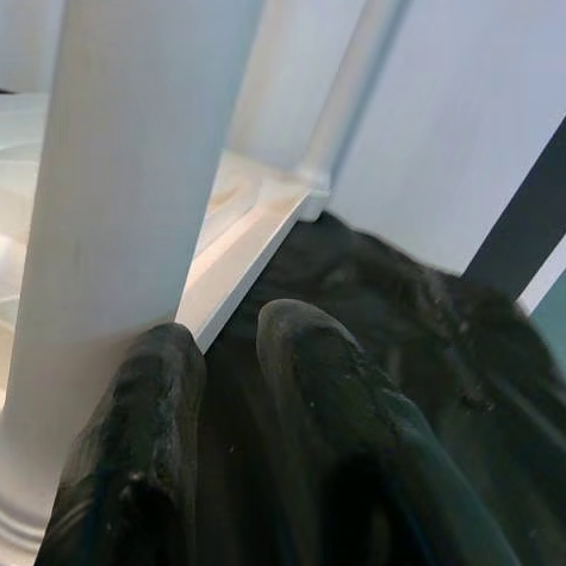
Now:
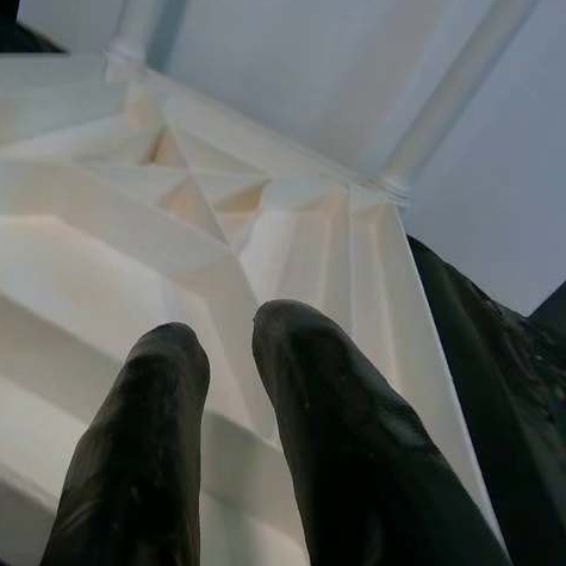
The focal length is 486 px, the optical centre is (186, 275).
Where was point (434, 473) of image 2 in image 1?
on the gripper
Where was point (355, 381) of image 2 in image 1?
on the gripper
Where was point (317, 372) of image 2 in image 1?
on the gripper
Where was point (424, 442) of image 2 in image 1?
on the gripper
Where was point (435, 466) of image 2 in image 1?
on the gripper
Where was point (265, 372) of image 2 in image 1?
on the gripper
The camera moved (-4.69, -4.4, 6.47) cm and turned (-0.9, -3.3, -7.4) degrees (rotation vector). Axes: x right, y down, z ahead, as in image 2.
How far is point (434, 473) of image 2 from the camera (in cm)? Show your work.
Match in image 1: it moves with the camera, so can't triangulate
Depth by eye ≈ 5.8 cm
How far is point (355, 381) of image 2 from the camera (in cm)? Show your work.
Match in image 1: it moves with the camera, so can't triangulate
Depth by eye ≈ 6.8 cm
